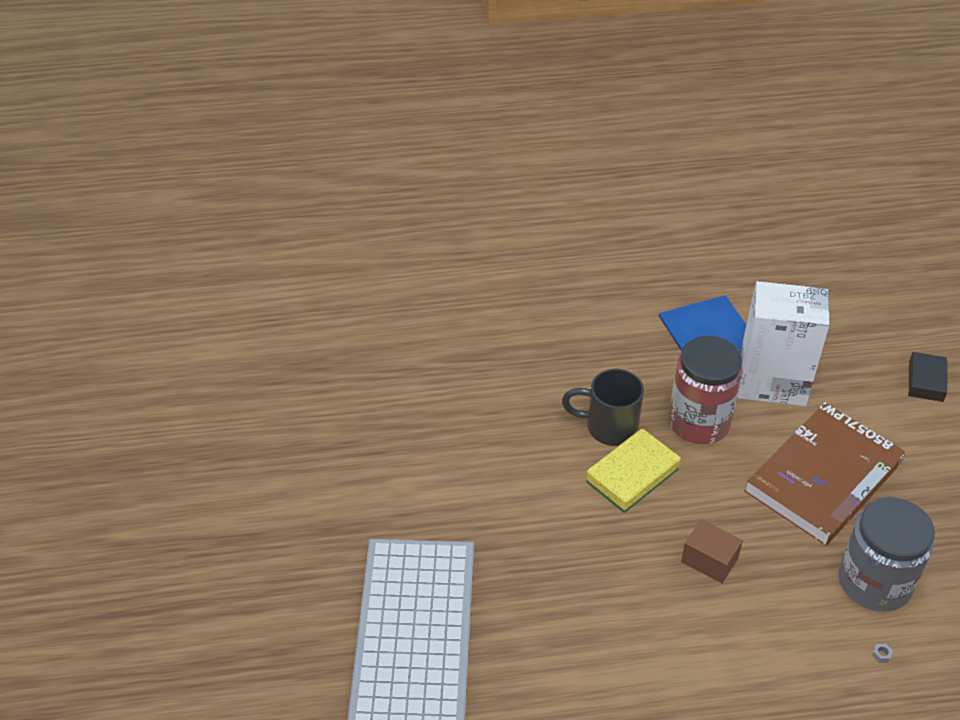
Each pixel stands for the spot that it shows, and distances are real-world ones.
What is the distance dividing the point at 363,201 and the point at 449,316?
0.968 feet

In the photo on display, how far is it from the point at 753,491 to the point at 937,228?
63.3 centimetres

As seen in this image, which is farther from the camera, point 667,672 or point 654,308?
point 654,308

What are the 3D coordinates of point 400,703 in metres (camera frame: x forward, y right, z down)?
(1.426, -0.089, 0.384)

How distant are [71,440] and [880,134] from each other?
139.3cm

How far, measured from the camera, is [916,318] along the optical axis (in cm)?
186.0

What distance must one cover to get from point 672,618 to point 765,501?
8.52 inches

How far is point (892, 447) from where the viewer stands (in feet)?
5.472

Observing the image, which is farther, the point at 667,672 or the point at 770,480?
the point at 770,480

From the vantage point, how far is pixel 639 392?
1.682 metres

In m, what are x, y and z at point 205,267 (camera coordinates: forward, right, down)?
(1.935, -0.417, -0.140)

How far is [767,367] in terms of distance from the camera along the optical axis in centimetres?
170.2

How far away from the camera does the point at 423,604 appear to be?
4.964ft

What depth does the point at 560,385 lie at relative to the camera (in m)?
1.772

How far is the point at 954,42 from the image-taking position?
2343mm

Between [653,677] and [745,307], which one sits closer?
[653,677]

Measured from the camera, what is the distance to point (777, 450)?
1665 mm
